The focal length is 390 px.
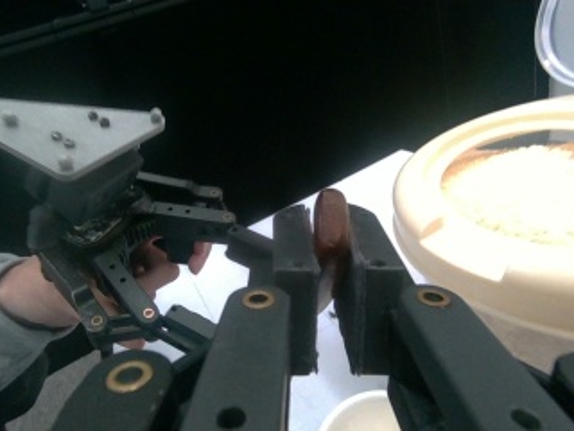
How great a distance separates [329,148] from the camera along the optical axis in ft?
4.438

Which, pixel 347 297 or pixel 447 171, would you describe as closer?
pixel 347 297

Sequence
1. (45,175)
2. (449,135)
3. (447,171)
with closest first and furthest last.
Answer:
(45,175)
(447,171)
(449,135)

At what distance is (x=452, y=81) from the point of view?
55.91 inches

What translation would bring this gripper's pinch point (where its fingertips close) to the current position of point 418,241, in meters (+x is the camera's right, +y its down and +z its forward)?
(0.053, 0.004, 0.068)

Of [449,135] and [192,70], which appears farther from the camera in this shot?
[192,70]

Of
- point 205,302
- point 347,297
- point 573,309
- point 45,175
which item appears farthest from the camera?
point 205,302

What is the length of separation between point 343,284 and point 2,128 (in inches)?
6.56

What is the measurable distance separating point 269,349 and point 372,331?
0.093ft

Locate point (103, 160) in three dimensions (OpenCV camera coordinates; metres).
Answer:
(-0.086, -0.025, 0.180)

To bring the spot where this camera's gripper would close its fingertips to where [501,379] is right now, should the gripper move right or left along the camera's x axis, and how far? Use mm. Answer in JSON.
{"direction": "right", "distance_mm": 21}

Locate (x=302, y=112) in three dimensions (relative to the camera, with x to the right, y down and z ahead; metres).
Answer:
(0.050, -0.336, 1.270)

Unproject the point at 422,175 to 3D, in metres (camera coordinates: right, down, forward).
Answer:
(0.079, -0.023, 0.226)

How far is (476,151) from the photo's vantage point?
255 mm

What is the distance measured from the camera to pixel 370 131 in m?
1.409

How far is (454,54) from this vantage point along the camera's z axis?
1.378 meters

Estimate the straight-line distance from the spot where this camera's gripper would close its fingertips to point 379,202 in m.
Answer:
0.429

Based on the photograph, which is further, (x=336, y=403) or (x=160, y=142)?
(x=160, y=142)

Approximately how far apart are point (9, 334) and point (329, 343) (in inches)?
9.16

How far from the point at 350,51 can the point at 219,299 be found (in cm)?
109.4

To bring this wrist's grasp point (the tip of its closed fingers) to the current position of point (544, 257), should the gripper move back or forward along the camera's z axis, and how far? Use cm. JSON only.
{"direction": "forward", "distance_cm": 2.7}

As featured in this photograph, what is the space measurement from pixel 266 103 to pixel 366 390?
3.424 feet

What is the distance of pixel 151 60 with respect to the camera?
3.353ft

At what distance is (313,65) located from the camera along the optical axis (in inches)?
48.78

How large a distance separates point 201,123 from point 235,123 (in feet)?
0.344

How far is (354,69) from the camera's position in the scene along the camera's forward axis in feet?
4.298

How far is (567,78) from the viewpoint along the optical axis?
9.71 inches
